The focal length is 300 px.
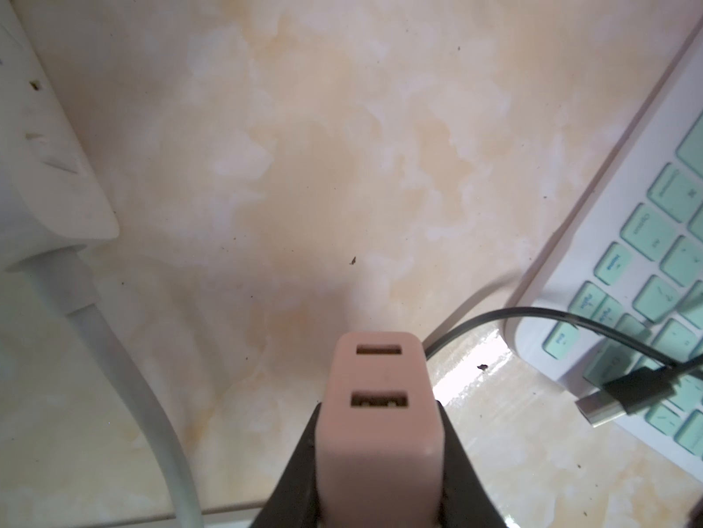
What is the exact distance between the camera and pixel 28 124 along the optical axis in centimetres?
8.4

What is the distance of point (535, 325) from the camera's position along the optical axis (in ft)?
0.369

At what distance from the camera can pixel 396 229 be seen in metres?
0.112

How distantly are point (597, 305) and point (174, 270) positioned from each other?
0.164 m

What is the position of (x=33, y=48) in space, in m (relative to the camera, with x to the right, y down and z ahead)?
(-0.106, -0.068, 0.105)

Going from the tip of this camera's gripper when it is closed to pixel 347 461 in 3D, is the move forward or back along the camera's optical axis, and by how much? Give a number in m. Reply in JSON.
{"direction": "back", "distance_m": 0.039}

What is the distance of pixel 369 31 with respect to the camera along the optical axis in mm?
101

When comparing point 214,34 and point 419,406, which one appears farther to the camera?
point 214,34

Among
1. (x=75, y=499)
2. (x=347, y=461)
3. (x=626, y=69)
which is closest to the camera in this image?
(x=347, y=461)

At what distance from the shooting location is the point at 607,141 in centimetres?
10.3

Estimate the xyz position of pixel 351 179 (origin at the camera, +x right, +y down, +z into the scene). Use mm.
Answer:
(0, -30, 109)

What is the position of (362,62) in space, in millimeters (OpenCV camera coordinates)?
(4, -67, 103)

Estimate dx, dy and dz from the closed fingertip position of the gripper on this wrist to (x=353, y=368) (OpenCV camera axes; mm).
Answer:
(-7, -23, -21)

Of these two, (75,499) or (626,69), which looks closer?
(626,69)

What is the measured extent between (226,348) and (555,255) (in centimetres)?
13.3

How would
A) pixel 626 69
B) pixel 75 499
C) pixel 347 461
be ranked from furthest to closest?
pixel 75 499, pixel 626 69, pixel 347 461

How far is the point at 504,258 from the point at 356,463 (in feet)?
0.290

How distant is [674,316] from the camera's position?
0.361 ft

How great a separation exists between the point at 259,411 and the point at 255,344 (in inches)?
1.04

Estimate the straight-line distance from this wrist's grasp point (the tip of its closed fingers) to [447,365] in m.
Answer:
0.040

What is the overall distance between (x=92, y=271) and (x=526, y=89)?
0.564ft

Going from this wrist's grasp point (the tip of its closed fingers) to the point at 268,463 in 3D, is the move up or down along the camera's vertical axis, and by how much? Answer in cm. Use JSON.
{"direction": "down", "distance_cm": 3.0}

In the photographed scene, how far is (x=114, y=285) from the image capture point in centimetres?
11.8

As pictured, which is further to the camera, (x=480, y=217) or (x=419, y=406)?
(x=480, y=217)

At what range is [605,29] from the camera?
0.098m

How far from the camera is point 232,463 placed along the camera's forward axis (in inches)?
5.07
